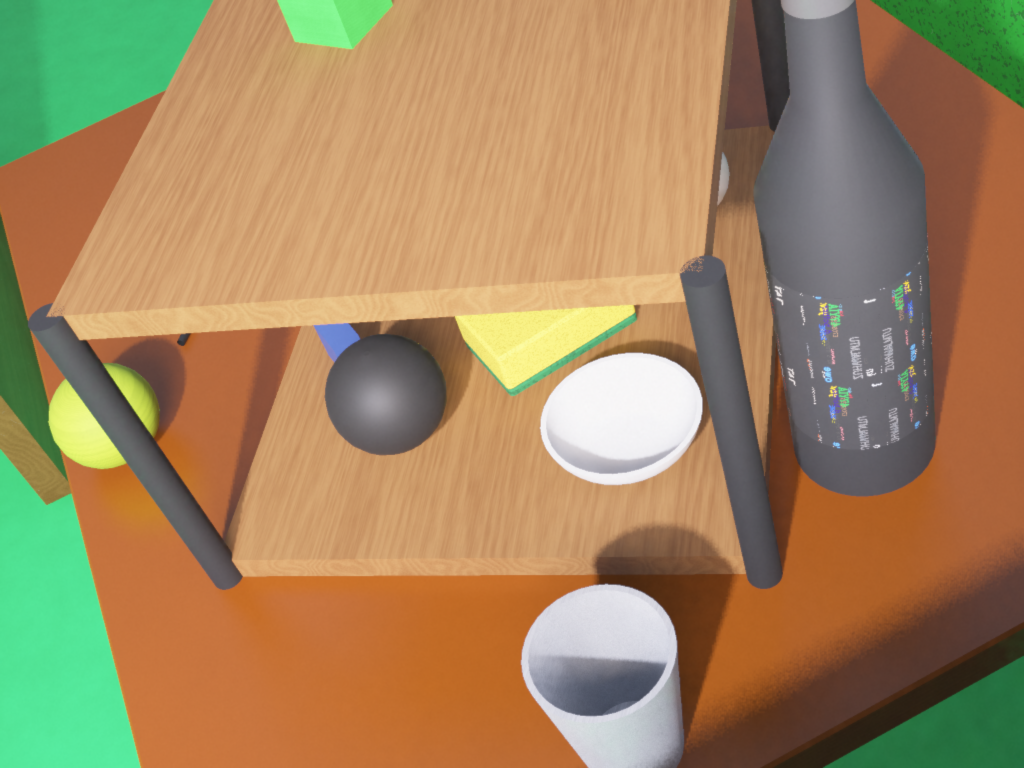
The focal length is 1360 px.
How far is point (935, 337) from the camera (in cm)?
78.8
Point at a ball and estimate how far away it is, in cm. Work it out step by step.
Position in the image: (385, 394)
Edges: (325, 394), (446, 394)
Size in the image = 446 - 325 = 121 px
Physical size ≈ 6.9 cm
Distance from the camera = focal length · physical size / size in the image = 1360 · 6.9 / 121 = 77.6 cm
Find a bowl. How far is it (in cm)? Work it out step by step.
Position in the image: (622, 418)
Edges: (541, 419), (700, 419)
Size in the image = 700 - 541 = 159 px
Physical size ≈ 8.9 cm
Distance from the camera = focal length · physical size / size in the image = 1360 · 8.9 / 159 = 76.1 cm
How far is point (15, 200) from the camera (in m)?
1.14
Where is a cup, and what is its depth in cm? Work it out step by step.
Position in the image: (608, 674)
Edges: (526, 684), (678, 673)
Size in the image = √((678 - 526)² + (684 - 673)²) = 152 px
Physical size ≈ 6.7 cm
Distance from the camera = focal length · physical size / size in the image = 1360 · 6.7 / 152 = 59.9 cm
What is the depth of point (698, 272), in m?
0.56
